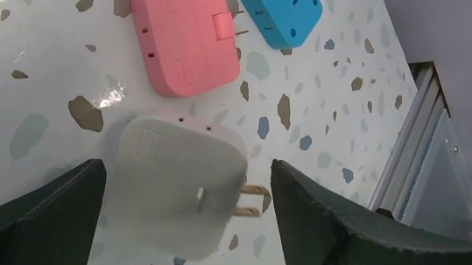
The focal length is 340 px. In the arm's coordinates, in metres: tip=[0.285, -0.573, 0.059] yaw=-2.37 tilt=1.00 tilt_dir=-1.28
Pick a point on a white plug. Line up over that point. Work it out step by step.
White plug: at (182, 191)
Where the gripper would land: (186, 166)
Error right in the image: about -0.003 m
Error up in the image: about -0.009 m
Image right, in the arm's axes = (cos(yaw), sin(yaw)) = (cos(-2.37), sin(-2.37)) = (-0.717, -0.697)
Image up, in the arm's axes = (-sin(yaw), cos(yaw)) = (0.697, -0.717)
Move = error right * image right + error up * image up = -0.003 * (-0.717, -0.697) + (-0.009) * (0.697, -0.717) = (-0.004, 0.009) m
New position = tip + move = (0.285, -0.573) + (-0.004, 0.009) = (0.281, -0.564) m
Length of the move = sqrt((-0.004)^2 + 0.009^2) = 0.010 m
Already lined up (within 0.02 m)? 0.010 < 0.02, so yes
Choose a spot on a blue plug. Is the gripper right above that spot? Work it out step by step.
Blue plug: at (278, 1)
Where the gripper would land: (186, 166)
Error right in the image: about 0.089 m
Error up in the image: about 0.096 m
Image right, in the arm's axes = (cos(yaw), sin(yaw)) = (cos(-2.37), sin(-2.37)) = (-0.717, -0.697)
Image up, in the arm's axes = (-sin(yaw), cos(yaw)) = (0.697, -0.717)
Move = error right * image right + error up * image up = 0.089 * (-0.717, -0.697) + 0.096 * (0.697, -0.717) = (0.003, -0.131) m
New position = tip + move = (0.285, -0.573) + (0.003, -0.131) = (0.288, -0.704) m
Length of the move = sqrt(0.003^2 + (-0.131)^2) = 0.131 m
Lined up (within 0.02 m)? 0.131 >= 0.02, so no
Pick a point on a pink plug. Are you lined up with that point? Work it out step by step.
Pink plug: at (185, 31)
Where the gripper would land: (186, 166)
Error right in the image: about 0.017 m
Error up in the image: about 0.066 m
Image right, in the arm's axes = (cos(yaw), sin(yaw)) = (cos(-2.37), sin(-2.37)) = (-0.717, -0.697)
Image up, in the arm's axes = (-sin(yaw), cos(yaw)) = (0.697, -0.717)
Move = error right * image right + error up * image up = 0.017 * (-0.717, -0.697) + 0.066 * (0.697, -0.717) = (0.034, -0.059) m
New position = tip + move = (0.285, -0.573) + (0.034, -0.059) = (0.319, -0.632) m
Length of the move = sqrt(0.034^2 + (-0.059)^2) = 0.068 m
Lined up (within 0.02 m)? 0.068 >= 0.02, so no
